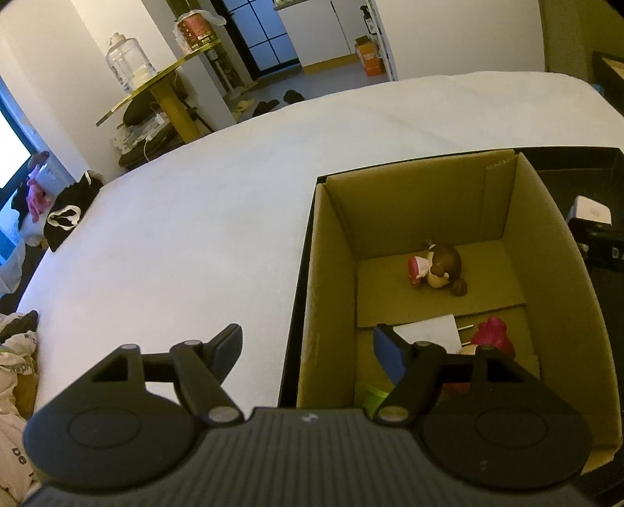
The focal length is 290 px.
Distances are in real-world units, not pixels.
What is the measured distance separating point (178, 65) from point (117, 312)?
0.688 meters

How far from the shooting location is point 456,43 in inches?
39.30

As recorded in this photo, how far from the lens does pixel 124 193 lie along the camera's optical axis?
715 mm

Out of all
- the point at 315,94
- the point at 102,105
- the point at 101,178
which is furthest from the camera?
the point at 315,94

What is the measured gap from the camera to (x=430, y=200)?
197 mm

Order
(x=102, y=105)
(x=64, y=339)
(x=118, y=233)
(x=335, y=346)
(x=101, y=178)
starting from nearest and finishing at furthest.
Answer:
(x=335, y=346), (x=64, y=339), (x=118, y=233), (x=101, y=178), (x=102, y=105)

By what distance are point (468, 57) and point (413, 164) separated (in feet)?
4.877

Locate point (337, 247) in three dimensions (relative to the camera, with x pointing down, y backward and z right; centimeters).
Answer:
(-0.9, -20.5, 2.1)

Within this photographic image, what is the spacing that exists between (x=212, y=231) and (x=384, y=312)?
280 mm

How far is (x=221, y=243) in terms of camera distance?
37.2cm

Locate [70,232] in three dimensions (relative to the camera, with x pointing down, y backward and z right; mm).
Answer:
(-101, -797, -864)

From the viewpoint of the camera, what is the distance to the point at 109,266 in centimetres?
47.6

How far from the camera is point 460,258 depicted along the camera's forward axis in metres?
0.198

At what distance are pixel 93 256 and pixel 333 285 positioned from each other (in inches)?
25.08

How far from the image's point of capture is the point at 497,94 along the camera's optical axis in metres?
0.379

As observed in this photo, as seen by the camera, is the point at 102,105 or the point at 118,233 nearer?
the point at 118,233

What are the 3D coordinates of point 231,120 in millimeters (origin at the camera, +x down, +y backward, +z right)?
(-922, -1721, -507)

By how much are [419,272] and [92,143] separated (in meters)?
1.717

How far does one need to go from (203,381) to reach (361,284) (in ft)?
0.603

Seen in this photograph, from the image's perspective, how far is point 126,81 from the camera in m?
0.619

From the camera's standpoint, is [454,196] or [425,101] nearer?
[454,196]

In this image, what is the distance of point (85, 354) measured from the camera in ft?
1.141

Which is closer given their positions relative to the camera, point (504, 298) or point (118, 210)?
point (504, 298)
